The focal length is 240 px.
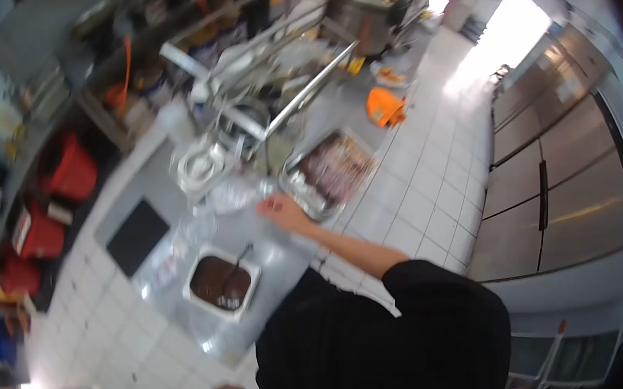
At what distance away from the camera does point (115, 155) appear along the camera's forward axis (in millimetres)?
1393

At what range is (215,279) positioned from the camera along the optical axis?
58.3 centimetres

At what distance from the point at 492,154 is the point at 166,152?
2.959 metres

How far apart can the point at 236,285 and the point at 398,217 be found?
144.6 cm

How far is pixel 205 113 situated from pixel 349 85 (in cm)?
64.7

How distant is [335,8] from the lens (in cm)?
85.4

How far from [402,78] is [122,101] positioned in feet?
6.079

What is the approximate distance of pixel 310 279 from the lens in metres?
0.783

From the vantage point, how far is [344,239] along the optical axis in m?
0.510

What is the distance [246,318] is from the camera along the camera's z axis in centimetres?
59.0

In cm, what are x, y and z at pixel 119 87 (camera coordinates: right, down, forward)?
(-131.9, -74.8, 108.4)

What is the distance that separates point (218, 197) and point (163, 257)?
272mm

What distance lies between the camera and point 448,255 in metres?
1.681

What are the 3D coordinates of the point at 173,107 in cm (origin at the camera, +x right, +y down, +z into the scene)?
(-49.5, -31.7, 70.0)

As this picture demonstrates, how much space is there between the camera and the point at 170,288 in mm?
577

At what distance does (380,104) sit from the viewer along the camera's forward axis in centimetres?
90.1

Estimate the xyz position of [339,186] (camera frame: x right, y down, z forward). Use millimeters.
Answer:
(88, -24, 729)

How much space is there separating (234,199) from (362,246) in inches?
15.94
